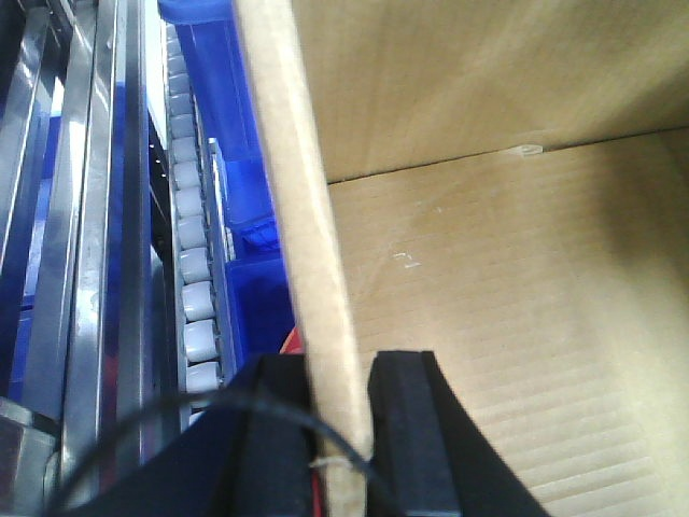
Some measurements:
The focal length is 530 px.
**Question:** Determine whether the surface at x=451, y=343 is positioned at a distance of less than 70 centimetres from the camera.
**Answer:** Yep

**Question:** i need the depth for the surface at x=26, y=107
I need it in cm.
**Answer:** 53.0

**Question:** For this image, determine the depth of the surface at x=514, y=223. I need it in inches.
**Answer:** 12.5

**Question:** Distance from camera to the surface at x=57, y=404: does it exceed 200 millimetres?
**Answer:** Yep

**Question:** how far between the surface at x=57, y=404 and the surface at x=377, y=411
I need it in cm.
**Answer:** 36.5

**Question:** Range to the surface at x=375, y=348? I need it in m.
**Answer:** 0.288

